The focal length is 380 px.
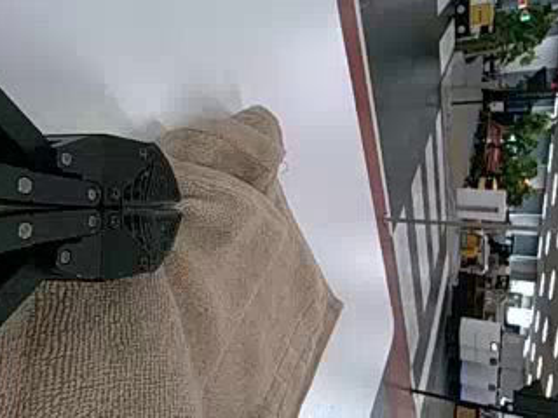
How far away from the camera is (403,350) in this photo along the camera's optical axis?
449.9 cm

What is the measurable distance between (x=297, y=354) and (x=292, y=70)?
0.917ft

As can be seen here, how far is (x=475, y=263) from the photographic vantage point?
820.6 centimetres

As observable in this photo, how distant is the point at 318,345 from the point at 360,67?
2.764 m

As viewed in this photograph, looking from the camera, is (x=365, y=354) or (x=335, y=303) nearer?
(x=335, y=303)

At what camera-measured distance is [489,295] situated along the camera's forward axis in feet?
27.505

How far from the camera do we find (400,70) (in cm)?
383.8

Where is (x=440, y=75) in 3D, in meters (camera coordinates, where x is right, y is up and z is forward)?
(2.616, 2.165, 5.910)

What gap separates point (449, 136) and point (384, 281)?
6778 mm

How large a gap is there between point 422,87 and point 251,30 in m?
5.106

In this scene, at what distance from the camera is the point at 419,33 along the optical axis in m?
4.497

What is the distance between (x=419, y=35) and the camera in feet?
14.762

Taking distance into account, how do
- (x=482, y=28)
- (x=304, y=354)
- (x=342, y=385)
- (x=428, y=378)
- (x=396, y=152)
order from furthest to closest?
(x=482, y=28) → (x=428, y=378) → (x=396, y=152) → (x=342, y=385) → (x=304, y=354)

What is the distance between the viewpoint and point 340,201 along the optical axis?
48.0 cm

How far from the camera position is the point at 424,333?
18.358 ft

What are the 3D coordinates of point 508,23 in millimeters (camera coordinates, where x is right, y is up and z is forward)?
(4723, 3833, 7364)

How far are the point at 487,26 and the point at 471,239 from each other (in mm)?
4467

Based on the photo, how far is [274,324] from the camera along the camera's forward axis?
0.342 m

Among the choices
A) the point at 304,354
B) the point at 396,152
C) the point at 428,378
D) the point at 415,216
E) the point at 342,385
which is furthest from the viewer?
the point at 428,378

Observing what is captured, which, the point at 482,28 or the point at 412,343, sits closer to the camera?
the point at 412,343

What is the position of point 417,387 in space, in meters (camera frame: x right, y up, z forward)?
(2.027, -2.616, 5.361)

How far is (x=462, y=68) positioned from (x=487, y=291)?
16.483ft

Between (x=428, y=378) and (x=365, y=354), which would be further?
(x=428, y=378)
